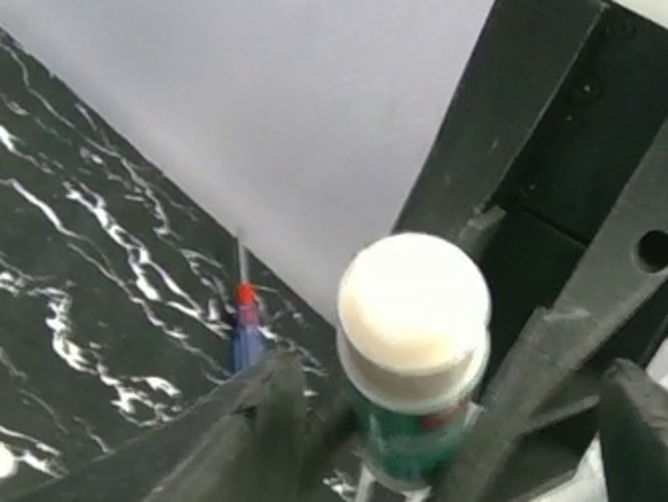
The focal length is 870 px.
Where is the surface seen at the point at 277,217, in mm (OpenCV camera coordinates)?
(-51, -33, 874)

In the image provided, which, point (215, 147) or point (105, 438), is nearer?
point (105, 438)

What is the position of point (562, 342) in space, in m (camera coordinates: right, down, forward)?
(0.043, 0.017, 0.159)

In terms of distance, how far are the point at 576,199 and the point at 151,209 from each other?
0.651 m

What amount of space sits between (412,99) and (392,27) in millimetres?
67

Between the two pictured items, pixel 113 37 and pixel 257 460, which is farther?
pixel 113 37

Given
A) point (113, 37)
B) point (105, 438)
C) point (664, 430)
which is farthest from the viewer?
point (113, 37)

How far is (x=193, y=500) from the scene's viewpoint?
3.63 inches

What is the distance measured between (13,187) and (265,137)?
236mm

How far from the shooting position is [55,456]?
0.578 meters

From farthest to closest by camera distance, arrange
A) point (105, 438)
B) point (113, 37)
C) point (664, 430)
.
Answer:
point (113, 37) > point (105, 438) > point (664, 430)

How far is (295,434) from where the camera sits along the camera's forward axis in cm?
14.3

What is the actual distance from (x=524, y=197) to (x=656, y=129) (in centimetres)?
3.1

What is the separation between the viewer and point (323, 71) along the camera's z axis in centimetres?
79.6

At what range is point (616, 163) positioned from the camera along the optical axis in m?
0.176

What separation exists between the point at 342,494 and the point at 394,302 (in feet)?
2.236

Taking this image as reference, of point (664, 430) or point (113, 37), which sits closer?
point (664, 430)

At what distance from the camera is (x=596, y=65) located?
0.593 feet

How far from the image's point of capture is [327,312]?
2.935ft

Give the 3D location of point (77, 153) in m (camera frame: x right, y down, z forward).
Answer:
(-0.211, -0.082, 0.767)

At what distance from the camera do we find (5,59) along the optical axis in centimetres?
77.1

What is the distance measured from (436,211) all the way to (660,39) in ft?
0.200

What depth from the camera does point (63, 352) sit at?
24.79 inches
